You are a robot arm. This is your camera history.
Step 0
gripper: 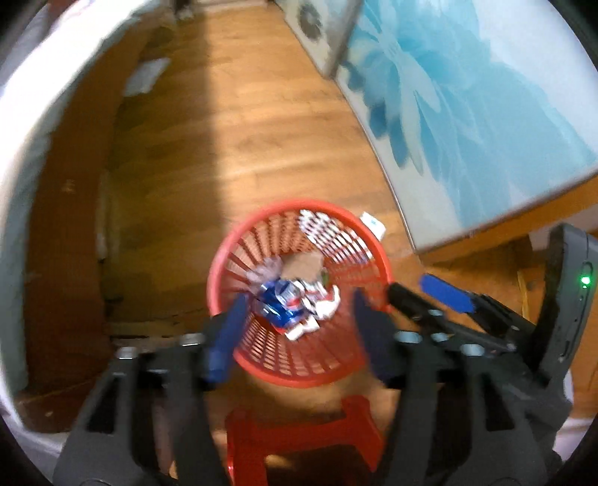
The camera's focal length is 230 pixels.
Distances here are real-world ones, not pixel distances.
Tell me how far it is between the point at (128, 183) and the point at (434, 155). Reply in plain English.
The real-world distance between the point at (128, 183) and the point at (434, 155) is approximately 81 centimeters.

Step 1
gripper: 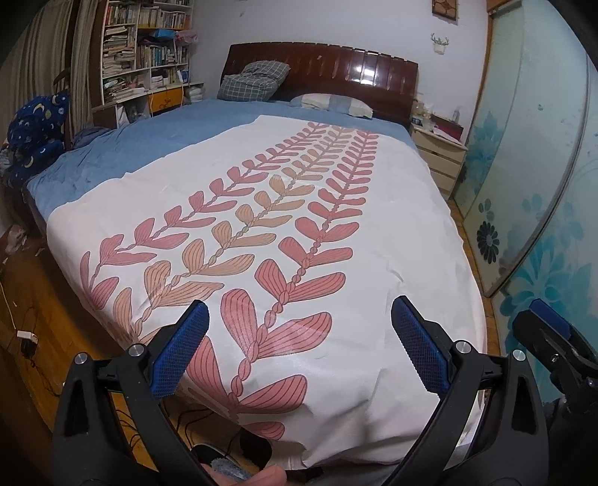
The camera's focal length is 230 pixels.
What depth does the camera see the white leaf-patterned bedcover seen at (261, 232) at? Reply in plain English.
The white leaf-patterned bedcover seen at (261, 232) is at a depth of 33 centimeters.

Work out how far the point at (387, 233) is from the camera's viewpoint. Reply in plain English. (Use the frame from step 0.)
From where the picture was taken, the point at (387, 233) is about 61 centimeters away.

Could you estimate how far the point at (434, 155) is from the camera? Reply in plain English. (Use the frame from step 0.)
The estimated depth of the point at (434, 155) from the camera is 43 centimeters.

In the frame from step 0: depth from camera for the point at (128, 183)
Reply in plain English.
The camera is separated from the point at (128, 183) by 52 centimeters.

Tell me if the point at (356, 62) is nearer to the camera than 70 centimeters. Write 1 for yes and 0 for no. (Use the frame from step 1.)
0

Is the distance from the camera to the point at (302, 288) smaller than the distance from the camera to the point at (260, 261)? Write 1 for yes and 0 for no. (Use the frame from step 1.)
1

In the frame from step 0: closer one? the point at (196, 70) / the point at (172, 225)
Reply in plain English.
Checking the point at (196, 70) against the point at (172, 225), the one with less depth is the point at (172, 225).

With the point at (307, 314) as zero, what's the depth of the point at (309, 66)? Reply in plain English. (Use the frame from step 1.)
The depth offset of the point at (309, 66) relative to the point at (307, 314) is 129 centimeters.

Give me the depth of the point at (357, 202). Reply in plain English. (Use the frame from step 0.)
The range from the camera to the point at (357, 202) is 61 centimeters.

